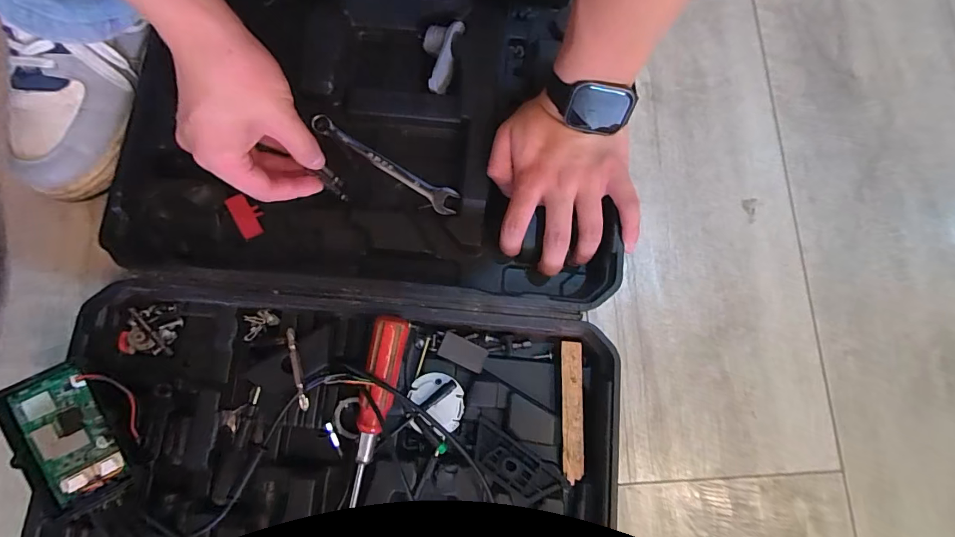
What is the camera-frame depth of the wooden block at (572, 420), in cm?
34.7
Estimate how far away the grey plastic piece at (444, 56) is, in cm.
40.4
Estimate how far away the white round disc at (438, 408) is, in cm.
34.5
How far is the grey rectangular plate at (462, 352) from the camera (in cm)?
35.4
